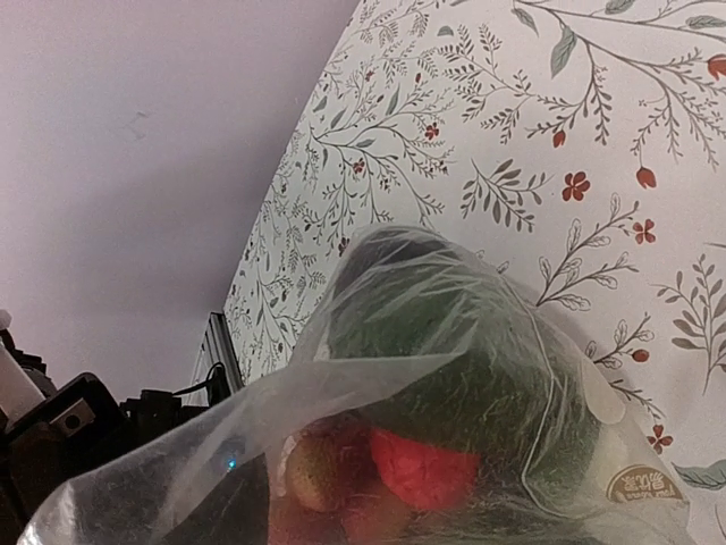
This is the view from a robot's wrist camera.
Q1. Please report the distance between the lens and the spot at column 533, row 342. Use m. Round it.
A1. 0.17 meters

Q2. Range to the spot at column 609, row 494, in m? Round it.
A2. 0.13 meters

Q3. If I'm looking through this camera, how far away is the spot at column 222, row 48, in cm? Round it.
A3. 44 centimeters

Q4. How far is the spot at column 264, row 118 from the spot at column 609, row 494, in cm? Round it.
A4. 56 centimeters

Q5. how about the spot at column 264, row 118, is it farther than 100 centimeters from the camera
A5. no

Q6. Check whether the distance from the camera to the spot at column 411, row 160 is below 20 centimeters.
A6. no

